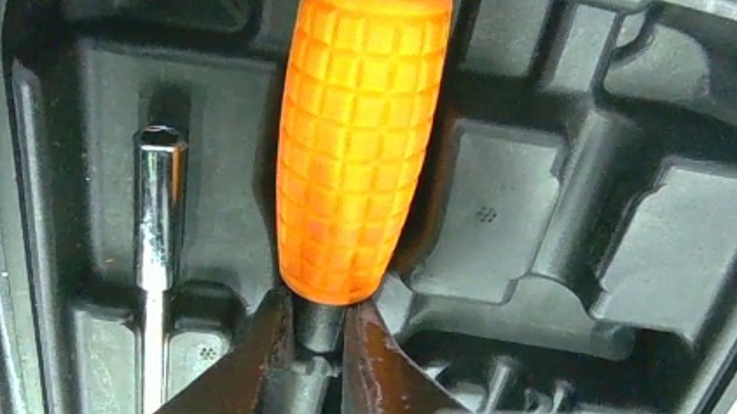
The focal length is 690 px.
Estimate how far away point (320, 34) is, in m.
0.102
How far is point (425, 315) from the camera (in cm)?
15.6
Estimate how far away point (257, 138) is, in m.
0.123
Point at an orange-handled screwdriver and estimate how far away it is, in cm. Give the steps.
Pixel: (360, 124)
Opposite edges: (279, 145), (419, 173)
Apparent size = √((419 - 279)² + (173 - 145)²) = 143 px
Actual size ≈ 2.4 cm
Depth = focal length · actual size / apparent size = 690 · 2.4 / 143 = 11.6 cm
